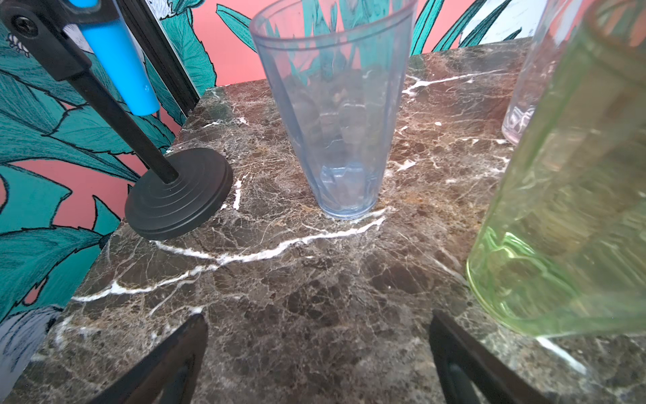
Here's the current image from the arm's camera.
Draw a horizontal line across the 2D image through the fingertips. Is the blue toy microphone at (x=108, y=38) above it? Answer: yes
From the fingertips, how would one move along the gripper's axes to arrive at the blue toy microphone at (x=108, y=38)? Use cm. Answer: left: 13.6; up: 10.7; forward: 11.3
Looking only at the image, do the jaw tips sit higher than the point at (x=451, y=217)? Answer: no
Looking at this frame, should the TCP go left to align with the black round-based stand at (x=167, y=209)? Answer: yes
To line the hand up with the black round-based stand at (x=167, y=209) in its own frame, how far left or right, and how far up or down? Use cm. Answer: left: 14.6; down: 2.2
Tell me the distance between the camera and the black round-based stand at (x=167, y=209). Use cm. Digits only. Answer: 22.0
